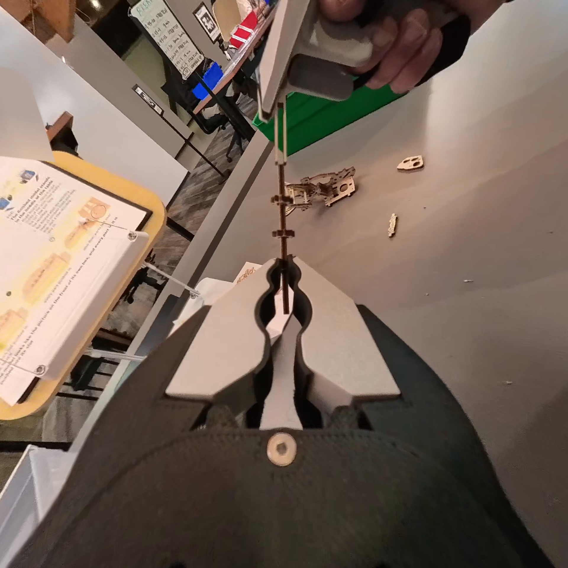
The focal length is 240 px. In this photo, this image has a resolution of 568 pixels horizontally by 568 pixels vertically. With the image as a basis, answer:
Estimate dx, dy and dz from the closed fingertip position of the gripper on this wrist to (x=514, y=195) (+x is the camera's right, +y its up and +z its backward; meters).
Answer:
(0.205, 0.063, -0.060)

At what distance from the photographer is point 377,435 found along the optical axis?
5.1 centimetres

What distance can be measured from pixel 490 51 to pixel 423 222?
27.1 cm

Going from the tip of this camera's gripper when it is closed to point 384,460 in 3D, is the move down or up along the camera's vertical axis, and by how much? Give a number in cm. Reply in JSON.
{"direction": "down", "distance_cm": 5.1}

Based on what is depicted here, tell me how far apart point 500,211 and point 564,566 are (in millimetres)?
232

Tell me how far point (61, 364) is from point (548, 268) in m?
0.497

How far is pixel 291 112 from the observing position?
0.451 meters

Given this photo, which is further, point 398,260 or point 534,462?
point 398,260

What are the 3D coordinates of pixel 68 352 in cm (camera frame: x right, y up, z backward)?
(-26.8, -8.6, -29.7)

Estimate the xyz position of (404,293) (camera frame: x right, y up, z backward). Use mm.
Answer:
(118, -9, -234)

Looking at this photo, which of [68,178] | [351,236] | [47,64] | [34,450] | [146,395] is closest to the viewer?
[146,395]

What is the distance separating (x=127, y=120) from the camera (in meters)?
3.938

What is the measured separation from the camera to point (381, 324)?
0.086m

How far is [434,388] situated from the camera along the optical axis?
0.065 m

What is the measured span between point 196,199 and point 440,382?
154.47 inches

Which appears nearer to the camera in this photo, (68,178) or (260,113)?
(260,113)

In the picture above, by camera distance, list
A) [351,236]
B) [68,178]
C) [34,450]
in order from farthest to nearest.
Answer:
[34,450] > [68,178] > [351,236]

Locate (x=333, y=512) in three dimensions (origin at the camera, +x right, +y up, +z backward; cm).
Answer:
(0.9, -3.9, -4.1)

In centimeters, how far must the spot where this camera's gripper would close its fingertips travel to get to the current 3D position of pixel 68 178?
40.7

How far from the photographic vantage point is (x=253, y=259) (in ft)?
1.446

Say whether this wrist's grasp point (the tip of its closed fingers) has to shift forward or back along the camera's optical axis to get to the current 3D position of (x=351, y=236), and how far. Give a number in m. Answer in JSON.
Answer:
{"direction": "forward", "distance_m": 0.161}

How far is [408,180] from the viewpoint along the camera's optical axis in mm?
296

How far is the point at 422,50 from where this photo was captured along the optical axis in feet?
0.541

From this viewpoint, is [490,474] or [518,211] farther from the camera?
[518,211]

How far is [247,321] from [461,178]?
288 mm

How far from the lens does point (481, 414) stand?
162mm

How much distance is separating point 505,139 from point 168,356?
13.87 inches
